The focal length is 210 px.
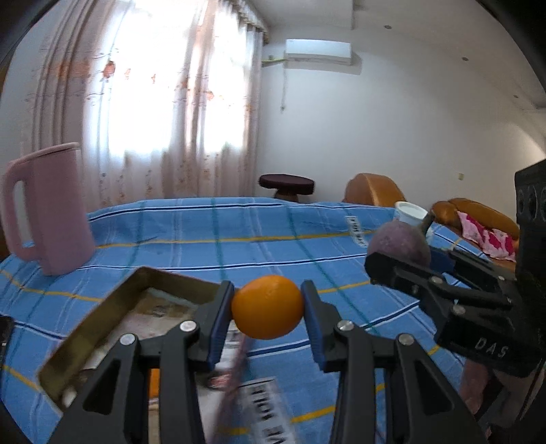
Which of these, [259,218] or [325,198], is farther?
[325,198]

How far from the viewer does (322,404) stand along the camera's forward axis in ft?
0.424

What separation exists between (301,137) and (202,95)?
4.565 ft

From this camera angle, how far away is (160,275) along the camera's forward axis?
22.0cm

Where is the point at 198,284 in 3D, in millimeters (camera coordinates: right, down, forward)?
(-74, 55, 213)

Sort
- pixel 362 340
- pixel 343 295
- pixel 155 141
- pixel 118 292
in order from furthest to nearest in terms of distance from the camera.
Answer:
pixel 155 141 > pixel 343 295 > pixel 118 292 > pixel 362 340

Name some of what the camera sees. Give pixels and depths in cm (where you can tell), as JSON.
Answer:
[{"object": "brass-coloured tin box", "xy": [102, 314], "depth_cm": 15.3}, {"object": "purple fruit", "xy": [399, 244], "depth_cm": 11.0}, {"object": "table", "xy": [239, 236], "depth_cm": 39.6}, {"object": "pink jug", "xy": [51, 208]}]

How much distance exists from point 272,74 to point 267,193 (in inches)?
62.01

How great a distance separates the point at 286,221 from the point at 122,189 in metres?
0.983

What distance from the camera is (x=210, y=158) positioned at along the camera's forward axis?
165.3cm

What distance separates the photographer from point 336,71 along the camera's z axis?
6.072 ft

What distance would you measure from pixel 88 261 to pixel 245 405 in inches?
13.77

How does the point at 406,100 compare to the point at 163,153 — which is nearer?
the point at 163,153

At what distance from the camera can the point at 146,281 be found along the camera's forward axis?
0.226m

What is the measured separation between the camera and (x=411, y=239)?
0.107 m

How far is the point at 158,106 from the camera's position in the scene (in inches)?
38.23

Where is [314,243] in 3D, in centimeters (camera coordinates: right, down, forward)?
(9.5, 1.8, 40.9)

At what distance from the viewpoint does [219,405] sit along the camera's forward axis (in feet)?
0.311
